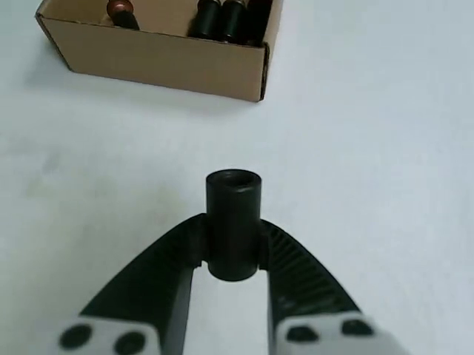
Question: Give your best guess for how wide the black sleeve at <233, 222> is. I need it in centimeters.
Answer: About 2.1 cm.

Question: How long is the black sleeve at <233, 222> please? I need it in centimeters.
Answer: About 4.2 cm.

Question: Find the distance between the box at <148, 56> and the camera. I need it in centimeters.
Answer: About 22.7 cm.

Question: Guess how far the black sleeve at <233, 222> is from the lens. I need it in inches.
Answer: About 4.6 in.

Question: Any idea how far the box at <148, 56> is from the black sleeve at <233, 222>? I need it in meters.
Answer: About 0.160 m.

